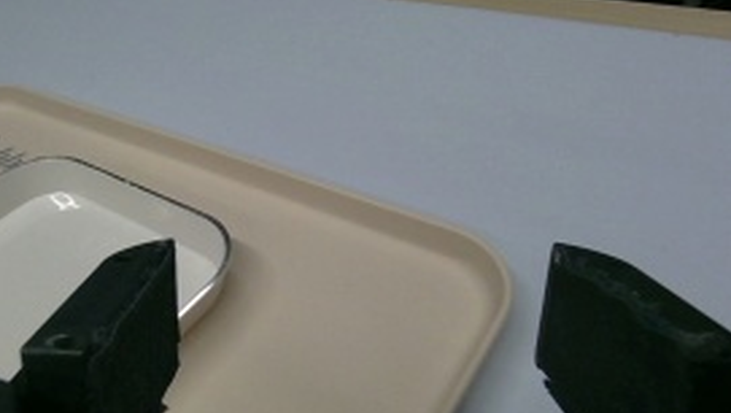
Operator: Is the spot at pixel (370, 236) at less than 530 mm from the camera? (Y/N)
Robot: Y.
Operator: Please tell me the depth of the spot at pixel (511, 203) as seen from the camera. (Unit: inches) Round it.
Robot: Roughly 11 in from the viewpoint.
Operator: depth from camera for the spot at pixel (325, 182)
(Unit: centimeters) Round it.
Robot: Roughly 27 cm.
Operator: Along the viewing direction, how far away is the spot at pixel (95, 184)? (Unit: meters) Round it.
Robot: It's roughly 0.29 m from the lens.
